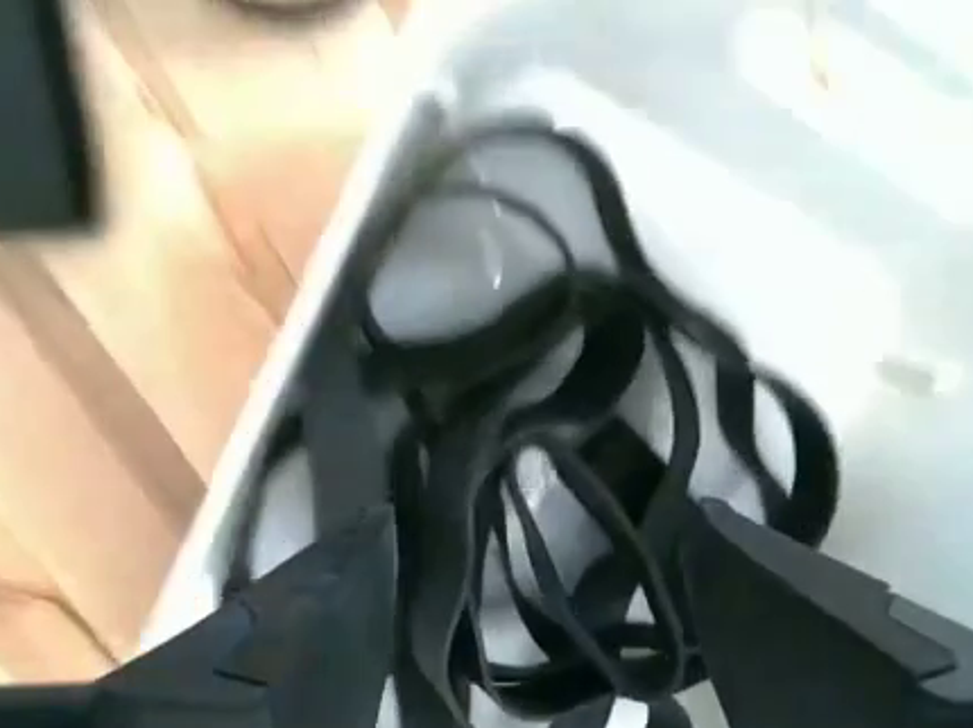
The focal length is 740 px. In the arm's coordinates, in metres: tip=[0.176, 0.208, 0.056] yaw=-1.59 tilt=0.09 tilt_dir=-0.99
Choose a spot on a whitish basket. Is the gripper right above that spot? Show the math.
Whitish basket: pixel (919, 272)
Where the gripper would land: (508, 419)
Error right in the picture ≈ 0.104 m
Error up in the picture ≈ 0.029 m
Picture right, in the arm's axes = (cos(yaw), sin(yaw)) = (cos(-1.59), sin(-1.59)) = (-0.019, -1.000)
Picture up, in the arm's axes = (-sin(yaw), cos(yaw)) = (1.000, -0.019)
Move = error right × picture right + error up × picture up = 0.104 × (-0.019, -1.000) + 0.029 × (1.000, -0.019) = (0.027, -0.105) m
Goal = tip + move = (0.176, 0.208) + (0.027, -0.105) = (0.203, 0.103) m
Length of the move = √(0.027² + (-0.105)²) = 0.108 m
Lined up (within 0.02 m)? 0.108 ≥ 0.02, so no
